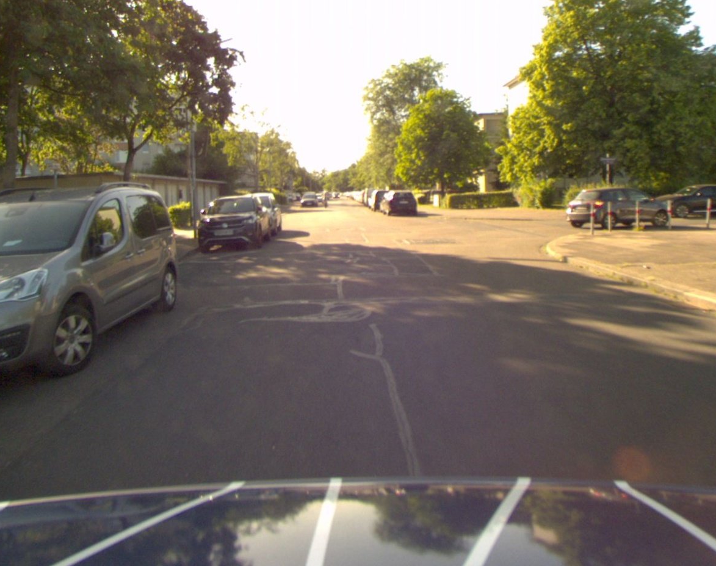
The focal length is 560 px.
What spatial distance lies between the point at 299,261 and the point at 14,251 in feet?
24.8

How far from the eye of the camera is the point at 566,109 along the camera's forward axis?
110 feet

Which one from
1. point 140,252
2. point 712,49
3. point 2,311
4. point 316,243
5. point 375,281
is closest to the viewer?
point 2,311

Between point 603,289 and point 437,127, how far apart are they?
1725 inches

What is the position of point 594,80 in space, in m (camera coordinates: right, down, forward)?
(14.07, -12.12, 32.37)

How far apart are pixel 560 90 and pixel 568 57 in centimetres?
234

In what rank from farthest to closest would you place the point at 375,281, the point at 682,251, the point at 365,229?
the point at 365,229 → the point at 682,251 → the point at 375,281

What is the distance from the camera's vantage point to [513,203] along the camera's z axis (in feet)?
129

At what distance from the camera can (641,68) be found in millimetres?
35322

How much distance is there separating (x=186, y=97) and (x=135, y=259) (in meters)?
17.3

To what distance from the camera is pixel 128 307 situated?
6221mm

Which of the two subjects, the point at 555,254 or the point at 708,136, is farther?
the point at 708,136

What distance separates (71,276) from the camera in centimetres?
505

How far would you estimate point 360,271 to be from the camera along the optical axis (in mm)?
11630

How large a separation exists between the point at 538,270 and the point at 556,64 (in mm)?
28784

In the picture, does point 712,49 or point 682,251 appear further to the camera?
point 712,49

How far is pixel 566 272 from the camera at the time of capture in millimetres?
11101

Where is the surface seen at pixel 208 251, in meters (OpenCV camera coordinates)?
(-4.33, -0.95, 15.80)

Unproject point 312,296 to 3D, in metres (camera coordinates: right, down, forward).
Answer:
(-0.77, 0.17, 9.20)

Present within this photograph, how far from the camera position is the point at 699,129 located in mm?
30166

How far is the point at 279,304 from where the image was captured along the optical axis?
8.66 metres

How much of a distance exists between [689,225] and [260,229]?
16.2m
